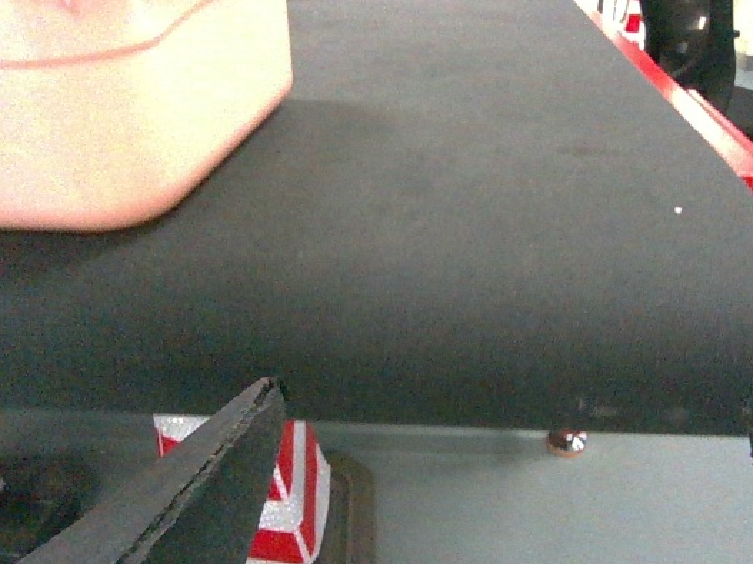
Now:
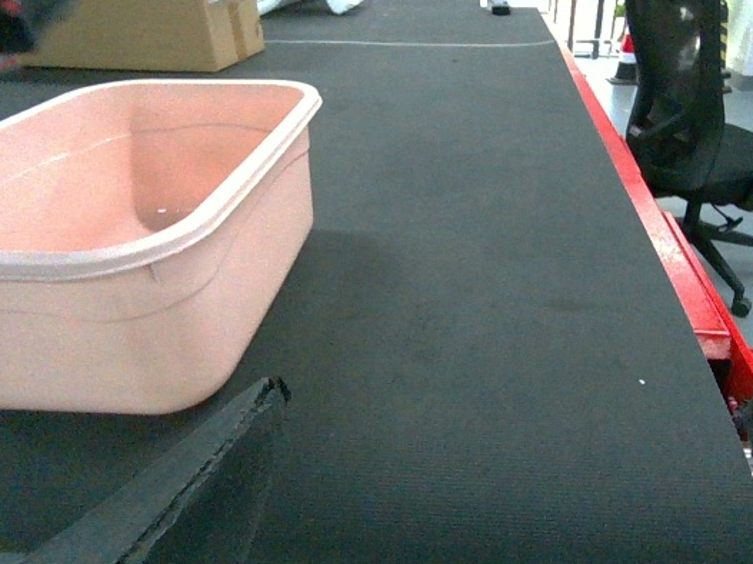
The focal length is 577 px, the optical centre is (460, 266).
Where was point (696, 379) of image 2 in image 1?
[743, 209]
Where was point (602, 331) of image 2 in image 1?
[626, 173]
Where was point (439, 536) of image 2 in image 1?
[432, 356]
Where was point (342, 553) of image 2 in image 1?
[309, 377]
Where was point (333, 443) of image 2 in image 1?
[302, 260]
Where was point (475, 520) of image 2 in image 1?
[478, 338]
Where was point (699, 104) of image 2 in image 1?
[709, 52]
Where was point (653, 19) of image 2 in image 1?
out of view
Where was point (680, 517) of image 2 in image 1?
[738, 333]
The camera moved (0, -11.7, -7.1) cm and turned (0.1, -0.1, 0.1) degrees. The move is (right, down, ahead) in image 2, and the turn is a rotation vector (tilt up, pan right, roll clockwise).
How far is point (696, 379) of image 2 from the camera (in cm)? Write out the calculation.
Match in image 1: (743, 209)
Lens distortion: small
With the camera's turn undone = (743, 209) rotated by (-0.1, 0.1, -0.1) degrees = (744, 209)
Disparity in y = 209 − 379 = -170 px
Pixels from centre = 209 − 266 = -57 px
Depth = (focal length × move down − pixels from centre × move ahead) / disparity = (577 × (-11.7) − (-57) × (-7.1)) / (-170) = (-6750.9 − 404.7) / (-170) = -7155.6 / (-170) = 42.1 cm
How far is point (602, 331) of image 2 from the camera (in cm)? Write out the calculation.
Match in image 1: (626, 173)
Lens distortion: small
With the camera's turn undone = (626, 173) rotated by (-0.1, 0.1, -0.1) degrees = (627, 174)
Disparity in y = 174 − 331 = -157 px
Pixels from centre = 174 − 266 = -92 px
Depth = (focal length × move down − pixels from centre × move ahead) / disparity = (577 × (-11.7) − (-92) × (-7.1)) / (-157) = (-6750.9 − 653.2) / (-157) = -7404.1 / (-157) = 47.2 cm
